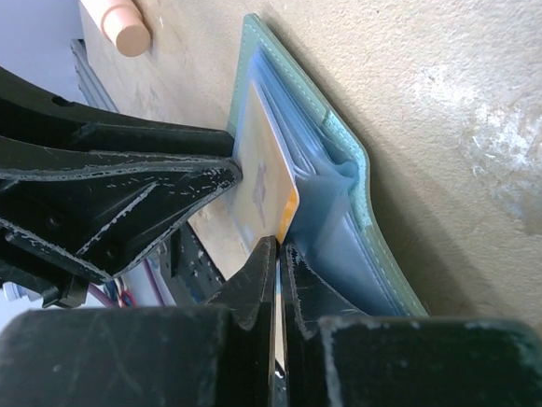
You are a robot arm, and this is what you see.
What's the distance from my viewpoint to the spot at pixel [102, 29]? 10.1 in
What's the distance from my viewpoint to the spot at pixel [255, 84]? 5.5 in
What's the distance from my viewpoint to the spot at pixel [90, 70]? 19.3 in
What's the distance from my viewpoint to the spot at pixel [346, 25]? 4.4 in
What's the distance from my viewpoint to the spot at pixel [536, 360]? 1.2 in
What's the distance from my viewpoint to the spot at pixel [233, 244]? 9.3 in
